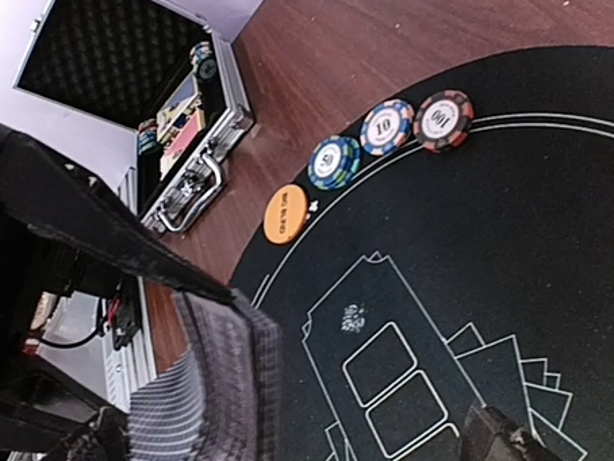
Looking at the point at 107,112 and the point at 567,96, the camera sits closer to the point at 567,96.
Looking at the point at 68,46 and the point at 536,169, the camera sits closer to the point at 536,169.
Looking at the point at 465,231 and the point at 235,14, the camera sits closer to the point at 465,231.
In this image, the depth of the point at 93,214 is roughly 11.6 cm.
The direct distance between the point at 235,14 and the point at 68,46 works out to 24.1 cm.
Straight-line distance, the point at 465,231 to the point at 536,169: 5.2 cm.
